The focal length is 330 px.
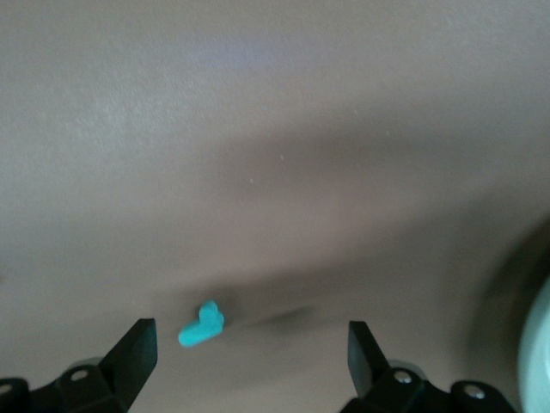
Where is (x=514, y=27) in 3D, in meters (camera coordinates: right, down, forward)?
(0.106, -0.081, 0.148)

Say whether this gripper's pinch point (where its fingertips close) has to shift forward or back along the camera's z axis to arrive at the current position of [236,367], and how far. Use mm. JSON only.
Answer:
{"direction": "forward", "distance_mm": 26}

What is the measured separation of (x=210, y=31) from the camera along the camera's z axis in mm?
150

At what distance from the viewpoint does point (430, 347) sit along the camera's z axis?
18.4 centimetres

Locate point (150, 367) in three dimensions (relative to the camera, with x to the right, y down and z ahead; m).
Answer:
(-0.055, 0.070, 0.144)

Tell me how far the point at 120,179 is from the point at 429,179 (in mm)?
154

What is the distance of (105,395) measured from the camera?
0.096 meters

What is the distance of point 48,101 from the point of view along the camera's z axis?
6.23 inches

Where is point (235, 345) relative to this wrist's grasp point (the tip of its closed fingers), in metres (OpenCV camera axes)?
(-0.012, 0.018, 0.023)

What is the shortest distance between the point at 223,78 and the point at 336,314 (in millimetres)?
134

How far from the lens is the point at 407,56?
0.151 m

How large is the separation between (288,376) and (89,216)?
14.0 centimetres

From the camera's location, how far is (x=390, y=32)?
0.489ft

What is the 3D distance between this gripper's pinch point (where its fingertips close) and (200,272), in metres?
0.041

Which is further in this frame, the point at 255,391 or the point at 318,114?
the point at 255,391

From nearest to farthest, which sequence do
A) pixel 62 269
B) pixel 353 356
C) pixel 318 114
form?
pixel 353 356 → pixel 318 114 → pixel 62 269

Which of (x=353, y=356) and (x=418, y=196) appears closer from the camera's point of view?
(x=353, y=356)

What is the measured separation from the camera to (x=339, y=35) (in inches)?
5.89

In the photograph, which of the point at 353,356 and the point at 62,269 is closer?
the point at 353,356

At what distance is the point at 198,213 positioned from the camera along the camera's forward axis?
17.0cm

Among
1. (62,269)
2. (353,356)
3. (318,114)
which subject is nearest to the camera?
(353,356)

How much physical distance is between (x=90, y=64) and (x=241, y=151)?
0.265 feet

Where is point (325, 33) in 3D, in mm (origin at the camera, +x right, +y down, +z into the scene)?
(22, -79, 150)

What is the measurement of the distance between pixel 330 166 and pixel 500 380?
15.8 centimetres

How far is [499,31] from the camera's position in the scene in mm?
148

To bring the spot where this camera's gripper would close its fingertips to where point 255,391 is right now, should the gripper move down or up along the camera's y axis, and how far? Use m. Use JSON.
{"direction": "down", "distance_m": 0.048}

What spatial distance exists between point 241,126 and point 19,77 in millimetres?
108
